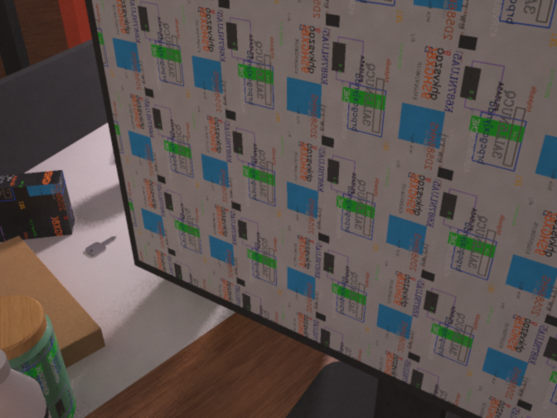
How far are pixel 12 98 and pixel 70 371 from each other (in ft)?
1.648

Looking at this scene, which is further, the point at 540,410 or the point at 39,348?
the point at 39,348

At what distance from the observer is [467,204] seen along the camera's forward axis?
0.367 metres

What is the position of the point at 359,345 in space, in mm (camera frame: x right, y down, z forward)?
(65, 111, 484)

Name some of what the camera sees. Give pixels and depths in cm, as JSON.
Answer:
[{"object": "key", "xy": [99, 247], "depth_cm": 82.1}, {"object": "jar", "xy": [21, 346], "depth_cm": 50.0}, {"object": "box", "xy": [0, 208], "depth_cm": 80.8}]

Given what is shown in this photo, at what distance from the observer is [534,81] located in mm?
311

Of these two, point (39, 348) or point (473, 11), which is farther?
point (39, 348)

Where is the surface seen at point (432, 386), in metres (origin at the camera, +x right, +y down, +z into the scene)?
(0.118, 0.137, 0.461)

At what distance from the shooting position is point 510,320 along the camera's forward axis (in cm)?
39.1

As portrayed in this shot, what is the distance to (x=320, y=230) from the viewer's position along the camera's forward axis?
17.54 inches

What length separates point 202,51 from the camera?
16.66 inches

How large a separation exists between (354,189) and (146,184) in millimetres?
214

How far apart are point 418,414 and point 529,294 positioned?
17.7 cm

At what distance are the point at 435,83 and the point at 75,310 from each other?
505 mm

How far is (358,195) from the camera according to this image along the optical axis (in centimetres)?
40.9

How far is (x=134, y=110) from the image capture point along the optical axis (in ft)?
1.624

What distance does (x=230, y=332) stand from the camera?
68.9cm

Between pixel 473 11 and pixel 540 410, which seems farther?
pixel 540 410
